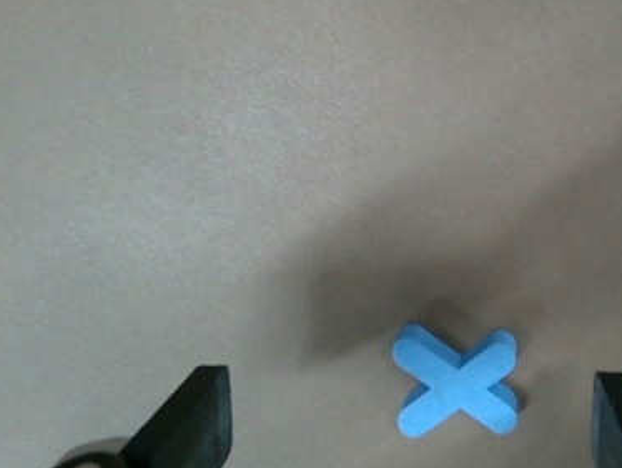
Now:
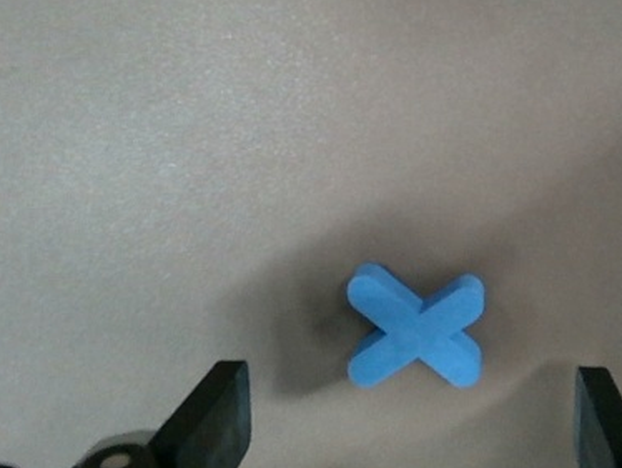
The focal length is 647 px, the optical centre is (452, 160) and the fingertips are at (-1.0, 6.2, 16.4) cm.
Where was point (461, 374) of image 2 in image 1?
[500, 421]
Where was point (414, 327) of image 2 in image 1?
[455, 381]
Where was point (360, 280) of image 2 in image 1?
[403, 342]
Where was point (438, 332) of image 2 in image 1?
[476, 384]
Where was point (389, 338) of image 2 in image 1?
[433, 392]
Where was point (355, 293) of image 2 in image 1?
[399, 353]
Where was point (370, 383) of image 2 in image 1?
[418, 433]
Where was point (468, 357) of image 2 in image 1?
[505, 405]
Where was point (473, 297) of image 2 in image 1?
[506, 351]
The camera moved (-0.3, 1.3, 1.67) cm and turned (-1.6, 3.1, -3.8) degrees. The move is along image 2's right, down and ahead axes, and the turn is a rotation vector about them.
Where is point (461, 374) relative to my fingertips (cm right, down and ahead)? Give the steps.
Match in image 1: (500, 421)
Lens distortion: small
With the camera's turn undone = (500, 421) rotated by (1.6, -3.1, 3.8) degrees = (448, 401)
Parallax in y = 401 - 374 = 27 px
Pixels from centre = 401 - 160 = 241 px
Depth = (focal length * move down - pixels from centre * move ahead) / parallax = (647 * 1.3 - 241 * 1.67) / 27 = (841.1 - 402.47) / 27 = 438.63 / 27 = 16.2 cm
Right of the camera = (x - centre x) * depth / focal length = (461 - 452) * 16.2 / 647 = 0.2 cm
Down from the camera = (y - centre y) * depth / focal length = (374 - 160) * 16.2 / 647 = 5.4 cm
Offset = (right, down, depth) - fingertips = (0.2, 5.4, 16.2) - (-1.0, 6.2, 16.4) = (1.2, -0.8, -0.2) cm
Between the fingers? yes
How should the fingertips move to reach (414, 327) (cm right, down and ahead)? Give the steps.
Match in image 1: (455, 381)
Lens distortion: small
With the camera's turn undone = (455, 381) rotated by (1.6, -3.1, 3.8) degrees = (406, 360)
Parallax in y = 360 - 327 = 33 px
Pixels from centre = 360 - 160 = 200 px
Depth = (focal length * move down - pixels from centre * move ahead) / parallax = (647 * 1.3 - 200 * 1.67) / 33 = (841.1 - 334) / 33 = 507.1 / 33 = 15.4 cm
Right of the camera = (x - centre x) * depth / focal length = (414 - 452) * 15.4 / 647 = -0.9 cm
Down from the camera = (y - centre y) * depth / focal length = (327 - 160) * 15.4 / 647 = 4.0 cm
Offset = (right, down, depth) - fingertips = (-0.9, 4.0, 15.4) - (-1.0, 6.2, 16.4) = (0.1, -2.2, -1.0) cm
Between the fingers? no
